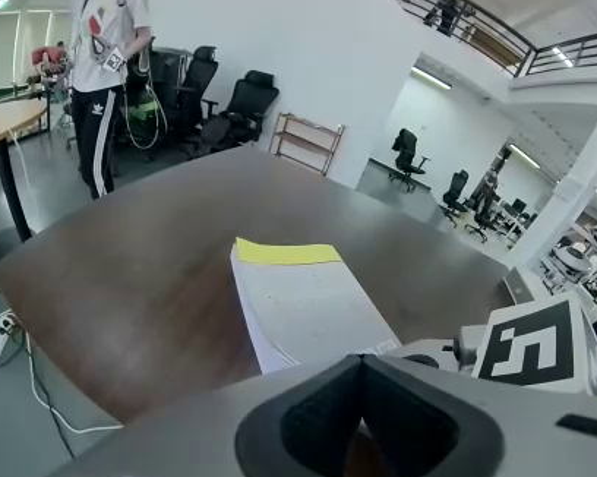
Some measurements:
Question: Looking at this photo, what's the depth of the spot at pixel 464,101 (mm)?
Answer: 3611 mm

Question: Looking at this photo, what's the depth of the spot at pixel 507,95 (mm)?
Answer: 2402 mm

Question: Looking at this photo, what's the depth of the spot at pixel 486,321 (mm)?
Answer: 374 mm

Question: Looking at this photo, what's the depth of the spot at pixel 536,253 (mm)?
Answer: 1332 mm

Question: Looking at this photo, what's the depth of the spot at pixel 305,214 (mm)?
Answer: 527 mm

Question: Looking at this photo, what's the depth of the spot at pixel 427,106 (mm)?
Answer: 3984 mm

